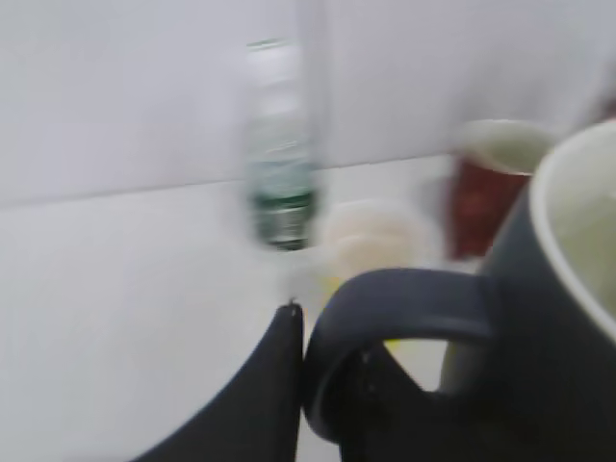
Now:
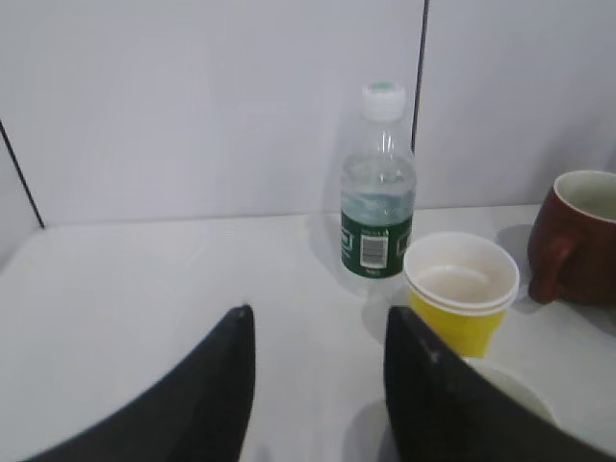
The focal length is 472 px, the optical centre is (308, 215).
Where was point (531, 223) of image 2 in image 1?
[450, 175]
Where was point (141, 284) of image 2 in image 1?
[28, 282]
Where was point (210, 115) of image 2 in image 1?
[86, 78]
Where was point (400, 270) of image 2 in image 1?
[314, 241]
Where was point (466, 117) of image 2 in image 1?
[378, 66]
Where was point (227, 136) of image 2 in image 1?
[112, 102]
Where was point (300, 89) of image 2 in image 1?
[190, 43]
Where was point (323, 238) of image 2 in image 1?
[237, 208]
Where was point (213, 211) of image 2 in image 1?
[110, 187]
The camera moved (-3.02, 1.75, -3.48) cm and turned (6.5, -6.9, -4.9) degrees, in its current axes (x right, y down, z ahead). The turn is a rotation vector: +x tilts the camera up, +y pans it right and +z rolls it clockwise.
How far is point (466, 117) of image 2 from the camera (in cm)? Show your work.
In image 1: (378, 66)
Lens distortion: small
With the camera's turn undone = (378, 66) rotated by (-6.5, 6.9, 4.9) degrees = (445, 129)
Disparity in x = 445 - 466 = -21 px
Pixels from centre = 445 - 308 = 137 px
Depth = (focal length * move right - pixels from centre * move ahead) / disparity = (472 * (-3.02) - 137 * (-3.48)) / (-21) = (-1425.44 - (-476.76)) / (-21) = -948.68 / (-21) = 45.2 cm
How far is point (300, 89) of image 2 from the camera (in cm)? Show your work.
In image 1: (190, 43)
Lens distortion: small
With the camera's turn undone = (190, 43) rotated by (-6.5, 6.9, 4.9) degrees = (264, 98)
Disparity in x = 264 - 300 = -36 px
Pixels from centre = 264 - 308 = -44 px
Depth = (focal length * move right - pixels from centre * move ahead) / disparity = (472 * (-3.02) - (-44) * (-3.48)) / (-36) = (-1425.44 - 153.12) / (-36) = -1578.56 / (-36) = 43.8 cm
